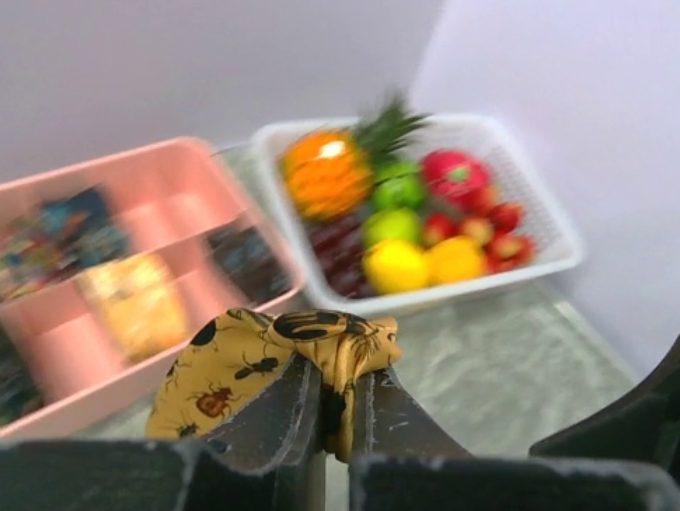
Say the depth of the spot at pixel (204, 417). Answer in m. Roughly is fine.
0.15
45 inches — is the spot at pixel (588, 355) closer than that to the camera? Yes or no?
yes
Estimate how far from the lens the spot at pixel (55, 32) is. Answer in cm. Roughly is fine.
50
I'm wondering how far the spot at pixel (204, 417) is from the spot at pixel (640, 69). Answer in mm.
624
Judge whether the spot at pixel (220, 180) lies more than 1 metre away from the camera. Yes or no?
no
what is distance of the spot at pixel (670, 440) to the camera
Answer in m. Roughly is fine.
0.30
